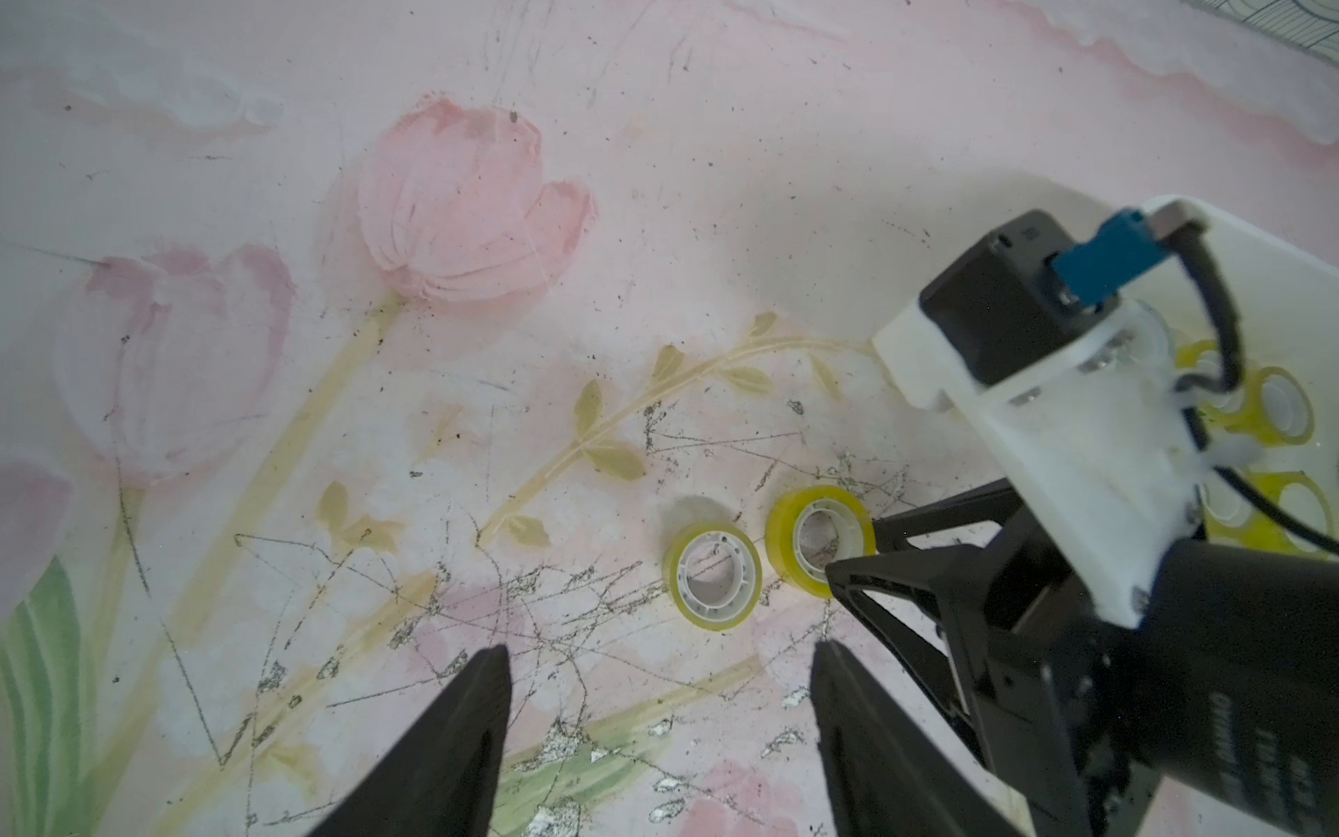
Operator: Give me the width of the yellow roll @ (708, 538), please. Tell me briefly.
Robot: The yellow roll @ (708, 538) is roughly 43 mm across.
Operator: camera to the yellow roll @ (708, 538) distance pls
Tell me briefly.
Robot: The z-distance from the camera to the yellow roll @ (708, 538) is 211 mm.
